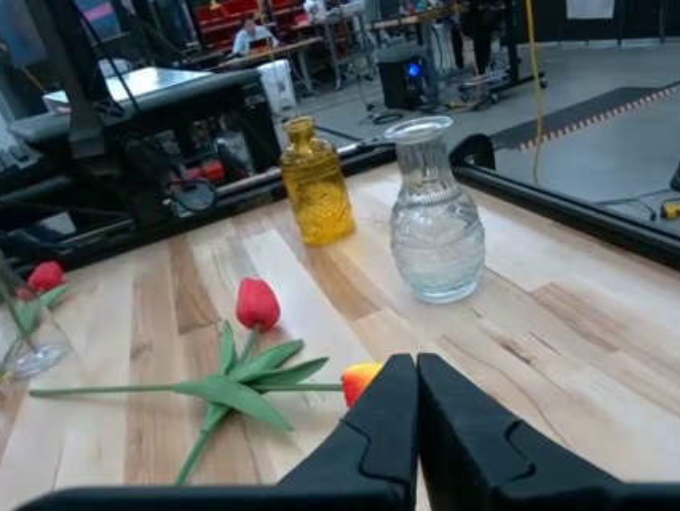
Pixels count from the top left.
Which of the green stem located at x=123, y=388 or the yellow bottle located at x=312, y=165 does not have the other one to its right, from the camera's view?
The yellow bottle
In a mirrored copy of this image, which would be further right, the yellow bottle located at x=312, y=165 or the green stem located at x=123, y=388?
The green stem
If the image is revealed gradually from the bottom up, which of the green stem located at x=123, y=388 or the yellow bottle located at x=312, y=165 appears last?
The yellow bottle
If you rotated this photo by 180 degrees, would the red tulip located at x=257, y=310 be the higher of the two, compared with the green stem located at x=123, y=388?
No
